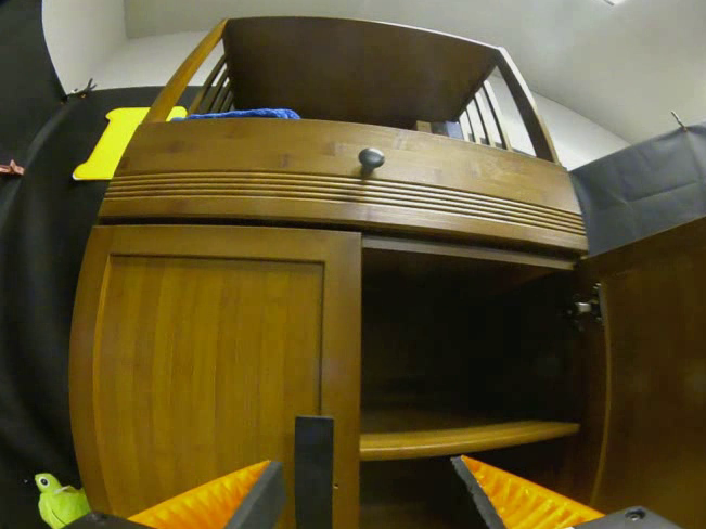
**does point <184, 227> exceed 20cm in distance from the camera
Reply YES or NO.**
YES

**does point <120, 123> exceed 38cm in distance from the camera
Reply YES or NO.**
YES

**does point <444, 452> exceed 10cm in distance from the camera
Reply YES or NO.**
YES

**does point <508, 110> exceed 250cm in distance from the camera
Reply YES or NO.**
NO

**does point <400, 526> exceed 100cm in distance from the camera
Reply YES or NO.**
NO

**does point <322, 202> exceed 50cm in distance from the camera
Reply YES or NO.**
NO

